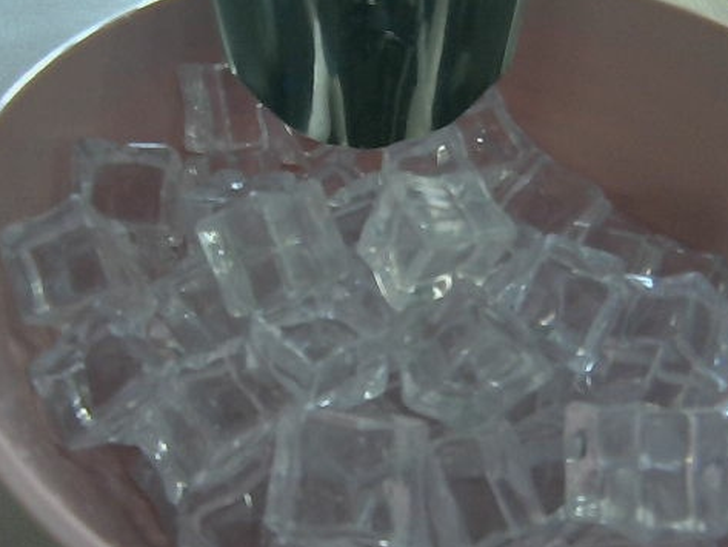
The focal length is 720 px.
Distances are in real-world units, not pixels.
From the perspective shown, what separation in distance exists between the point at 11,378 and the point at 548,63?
178 millimetres

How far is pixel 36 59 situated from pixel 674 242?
304 mm

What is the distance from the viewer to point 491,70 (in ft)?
0.51

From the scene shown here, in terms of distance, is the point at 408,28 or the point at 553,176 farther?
the point at 553,176

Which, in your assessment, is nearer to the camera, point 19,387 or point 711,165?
point 19,387

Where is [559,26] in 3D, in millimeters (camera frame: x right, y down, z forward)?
(60, -75, 220)

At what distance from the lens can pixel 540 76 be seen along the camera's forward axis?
0.23m

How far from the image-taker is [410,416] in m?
0.15

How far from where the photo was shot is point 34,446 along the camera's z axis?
0.366 feet

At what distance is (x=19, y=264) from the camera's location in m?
0.15

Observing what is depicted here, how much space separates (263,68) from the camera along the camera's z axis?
0.503 feet

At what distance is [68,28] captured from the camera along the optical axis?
1.222 ft

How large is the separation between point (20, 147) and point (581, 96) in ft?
0.53

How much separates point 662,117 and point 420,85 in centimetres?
10.2

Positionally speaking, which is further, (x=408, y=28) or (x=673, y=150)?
(x=673, y=150)

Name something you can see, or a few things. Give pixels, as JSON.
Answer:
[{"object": "ice", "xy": [434, 375]}]

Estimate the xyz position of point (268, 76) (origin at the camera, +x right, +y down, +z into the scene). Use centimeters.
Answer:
(-2.1, -4.2, 15.5)

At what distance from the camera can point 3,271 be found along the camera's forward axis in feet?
0.47
